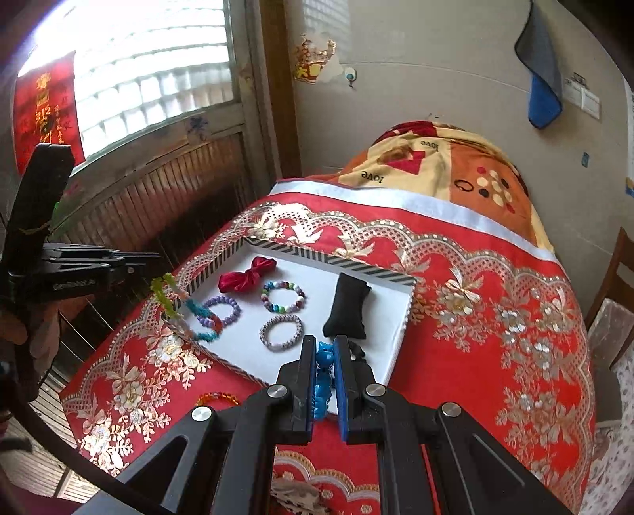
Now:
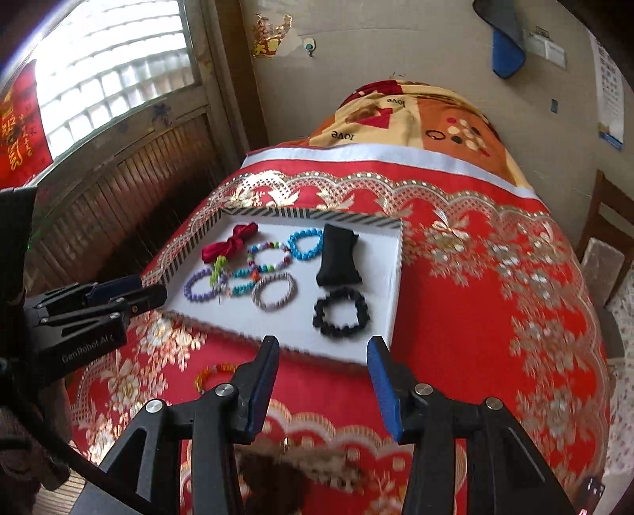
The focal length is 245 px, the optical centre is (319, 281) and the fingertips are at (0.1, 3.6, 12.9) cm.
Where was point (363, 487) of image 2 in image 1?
out of view
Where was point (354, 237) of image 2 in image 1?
[366, 289]
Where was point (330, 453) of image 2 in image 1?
[306, 489]
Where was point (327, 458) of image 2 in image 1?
[302, 494]
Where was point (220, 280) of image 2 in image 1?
[232, 311]
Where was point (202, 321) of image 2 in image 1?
[210, 349]
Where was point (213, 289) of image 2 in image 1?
[225, 319]
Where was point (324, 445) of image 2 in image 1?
[302, 480]
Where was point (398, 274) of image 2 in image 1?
[402, 333]
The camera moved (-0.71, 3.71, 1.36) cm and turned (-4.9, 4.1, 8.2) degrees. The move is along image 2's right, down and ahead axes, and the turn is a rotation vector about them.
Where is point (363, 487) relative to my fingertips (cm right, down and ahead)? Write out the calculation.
Match in image 1: out of view, so can't triangulate
Depth by eye ≈ 16.1 cm
Right of the camera ≈ 4.0 cm
Down from the camera ≈ 18.7 cm
Offset = (right, down, depth) - fingertips = (4.0, 18.7, 16.1) - (0.1, 3.6, 12.9) = (3.9, 15.1, 3.2) cm
Is that point where the fingertips would close? no
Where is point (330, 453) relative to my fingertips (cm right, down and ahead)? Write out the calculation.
Match in image 1: (306, 489)
Lens distortion: too large to triangulate
Depth by eye ≈ 17.3 cm
Right of the camera ≈ 1.0 cm
Down from the camera ≈ 14.8 cm
Offset = (right, down, depth) - fingertips = (1.0, 14.8, 17.3) - (0.1, 3.6, 12.9) = (0.9, 11.2, 4.4) cm
Is that point where the fingertips would close? no
